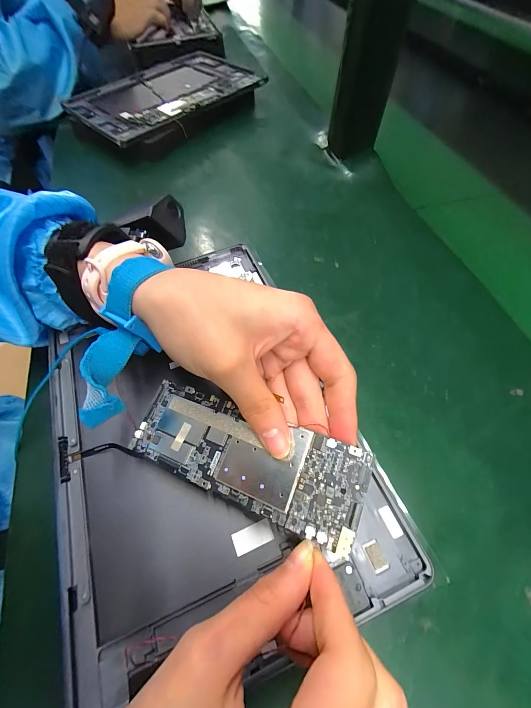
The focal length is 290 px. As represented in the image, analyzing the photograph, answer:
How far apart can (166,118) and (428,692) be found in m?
0.544

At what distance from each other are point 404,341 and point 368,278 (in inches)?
2.71

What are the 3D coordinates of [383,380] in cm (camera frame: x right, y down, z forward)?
(8.9, 2.0, 21.9)

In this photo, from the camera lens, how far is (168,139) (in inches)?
14.06

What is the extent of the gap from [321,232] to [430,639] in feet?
1.028

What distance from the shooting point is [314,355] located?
0.138 meters

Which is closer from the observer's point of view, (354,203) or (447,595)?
(447,595)

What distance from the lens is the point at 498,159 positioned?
605 millimetres

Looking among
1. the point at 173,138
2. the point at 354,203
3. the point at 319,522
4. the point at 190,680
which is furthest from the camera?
the point at 173,138

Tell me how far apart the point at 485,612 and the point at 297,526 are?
0.396 ft

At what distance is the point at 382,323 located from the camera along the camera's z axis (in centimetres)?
24.4

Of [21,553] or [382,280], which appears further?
[382,280]

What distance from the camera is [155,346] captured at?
6.37 inches

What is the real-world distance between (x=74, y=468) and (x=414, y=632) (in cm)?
20.6

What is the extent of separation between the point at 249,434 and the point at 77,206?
0.192 meters

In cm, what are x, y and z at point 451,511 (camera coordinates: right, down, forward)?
(11.3, 9.6, 17.8)

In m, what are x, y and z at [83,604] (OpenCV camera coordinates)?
(-0.088, 0.120, 0.140)

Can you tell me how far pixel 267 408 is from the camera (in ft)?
0.449

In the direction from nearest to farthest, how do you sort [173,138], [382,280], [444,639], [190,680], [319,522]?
1. [190,680]
2. [319,522]
3. [444,639]
4. [382,280]
5. [173,138]

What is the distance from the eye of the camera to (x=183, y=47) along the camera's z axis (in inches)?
19.53

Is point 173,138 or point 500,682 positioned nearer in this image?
point 500,682

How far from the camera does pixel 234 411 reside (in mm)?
157

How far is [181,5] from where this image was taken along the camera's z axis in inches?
20.93
